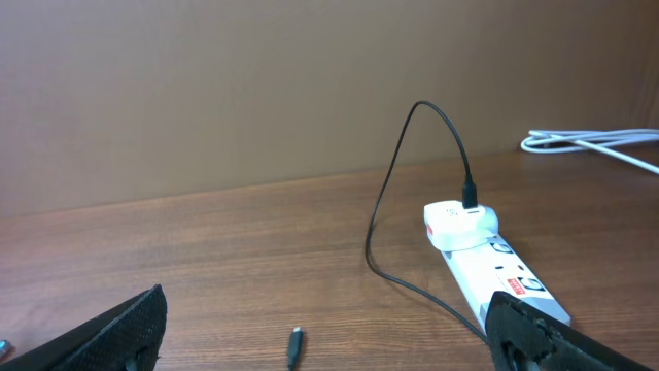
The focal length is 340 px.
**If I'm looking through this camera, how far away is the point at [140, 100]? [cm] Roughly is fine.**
58cm

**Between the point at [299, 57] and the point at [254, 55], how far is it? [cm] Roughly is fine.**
7cm

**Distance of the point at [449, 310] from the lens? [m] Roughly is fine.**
0.31m

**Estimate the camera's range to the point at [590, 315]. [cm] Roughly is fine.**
28cm

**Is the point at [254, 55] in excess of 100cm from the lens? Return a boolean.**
false

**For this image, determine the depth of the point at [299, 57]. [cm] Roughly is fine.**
54cm

